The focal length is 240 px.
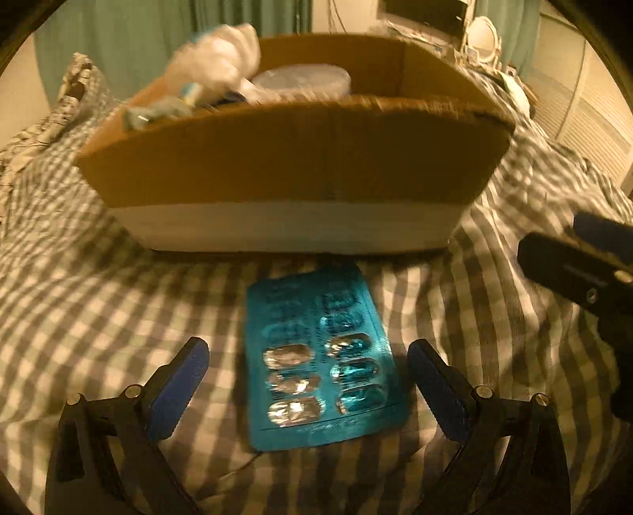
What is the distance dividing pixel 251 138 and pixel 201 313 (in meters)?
0.102

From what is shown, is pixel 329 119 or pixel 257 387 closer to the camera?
pixel 329 119

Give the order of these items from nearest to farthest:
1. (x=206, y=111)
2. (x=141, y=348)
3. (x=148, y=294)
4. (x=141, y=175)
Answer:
(x=206, y=111) < (x=141, y=175) < (x=141, y=348) < (x=148, y=294)

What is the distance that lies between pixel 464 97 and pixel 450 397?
0.146 meters

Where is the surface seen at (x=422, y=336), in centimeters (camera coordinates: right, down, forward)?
(6.6, 3.7, 12.3)

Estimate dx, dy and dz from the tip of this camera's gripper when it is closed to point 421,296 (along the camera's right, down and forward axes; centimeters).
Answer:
(6.9, -2.0, 0.5)

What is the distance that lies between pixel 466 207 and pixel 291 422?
0.130 metres

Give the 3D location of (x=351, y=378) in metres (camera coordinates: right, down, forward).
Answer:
(0.020, 0.048, 0.101)

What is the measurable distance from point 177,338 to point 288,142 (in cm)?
11.5

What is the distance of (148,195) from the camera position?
0.315 feet

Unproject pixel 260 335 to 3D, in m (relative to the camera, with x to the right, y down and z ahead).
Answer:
(-0.023, 0.032, 0.118)

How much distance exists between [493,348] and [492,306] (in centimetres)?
2.4

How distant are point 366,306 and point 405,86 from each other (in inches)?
8.33

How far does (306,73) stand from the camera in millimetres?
117

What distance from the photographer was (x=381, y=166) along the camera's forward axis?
8.3 cm

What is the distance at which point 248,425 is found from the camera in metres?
0.096

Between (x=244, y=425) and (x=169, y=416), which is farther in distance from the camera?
(x=244, y=425)

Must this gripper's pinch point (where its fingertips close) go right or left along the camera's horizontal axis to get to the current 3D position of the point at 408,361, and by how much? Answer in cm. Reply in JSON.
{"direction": "right", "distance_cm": 5.0}

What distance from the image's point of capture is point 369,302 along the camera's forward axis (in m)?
0.124

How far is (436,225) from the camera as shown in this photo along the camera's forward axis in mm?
113

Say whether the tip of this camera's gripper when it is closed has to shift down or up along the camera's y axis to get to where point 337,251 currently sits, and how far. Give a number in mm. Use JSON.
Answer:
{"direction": "up", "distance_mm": 46}

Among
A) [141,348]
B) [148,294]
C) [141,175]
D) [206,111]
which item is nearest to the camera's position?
[206,111]

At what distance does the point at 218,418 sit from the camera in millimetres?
97

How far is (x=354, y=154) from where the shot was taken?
7.9 centimetres

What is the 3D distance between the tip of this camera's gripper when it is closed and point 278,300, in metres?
0.025

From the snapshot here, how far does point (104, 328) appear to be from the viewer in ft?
0.340

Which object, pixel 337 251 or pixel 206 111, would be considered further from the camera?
pixel 337 251
